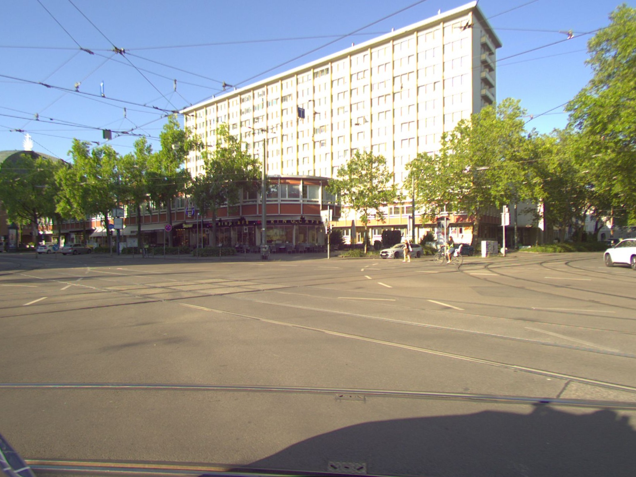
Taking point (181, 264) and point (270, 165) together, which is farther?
point (270, 165)

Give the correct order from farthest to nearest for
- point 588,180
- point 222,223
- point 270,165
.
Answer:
point 588,180 > point 222,223 > point 270,165

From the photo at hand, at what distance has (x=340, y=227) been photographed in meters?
54.9

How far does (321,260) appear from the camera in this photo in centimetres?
1352

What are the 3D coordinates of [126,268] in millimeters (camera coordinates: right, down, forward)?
(-4862, 753, 9876)

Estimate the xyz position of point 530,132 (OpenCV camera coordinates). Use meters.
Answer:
(22.51, -10.99, 42.98)

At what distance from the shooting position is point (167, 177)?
43710mm

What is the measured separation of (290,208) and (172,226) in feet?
45.8

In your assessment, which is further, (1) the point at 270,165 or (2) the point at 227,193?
(2) the point at 227,193

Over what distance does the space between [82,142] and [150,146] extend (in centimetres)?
1644

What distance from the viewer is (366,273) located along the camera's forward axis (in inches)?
382

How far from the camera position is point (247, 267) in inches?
418

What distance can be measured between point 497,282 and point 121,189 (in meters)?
58.3

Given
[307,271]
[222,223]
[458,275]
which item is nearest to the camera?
[458,275]

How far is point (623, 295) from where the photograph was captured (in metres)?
6.81

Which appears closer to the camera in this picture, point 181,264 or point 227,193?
point 181,264

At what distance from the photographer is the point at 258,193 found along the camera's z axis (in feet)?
136

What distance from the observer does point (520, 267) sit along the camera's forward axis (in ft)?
36.8

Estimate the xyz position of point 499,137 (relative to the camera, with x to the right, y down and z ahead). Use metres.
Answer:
(19.55, -10.59, 43.65)

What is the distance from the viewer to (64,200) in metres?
62.7

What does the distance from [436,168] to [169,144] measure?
3095 cm

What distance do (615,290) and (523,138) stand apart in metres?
40.2

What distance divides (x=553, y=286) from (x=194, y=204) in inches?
1821
